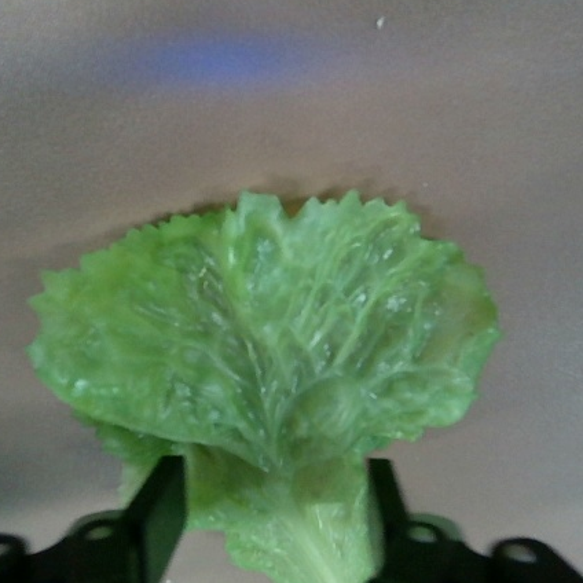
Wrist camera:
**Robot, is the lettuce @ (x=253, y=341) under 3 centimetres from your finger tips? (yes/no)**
No.

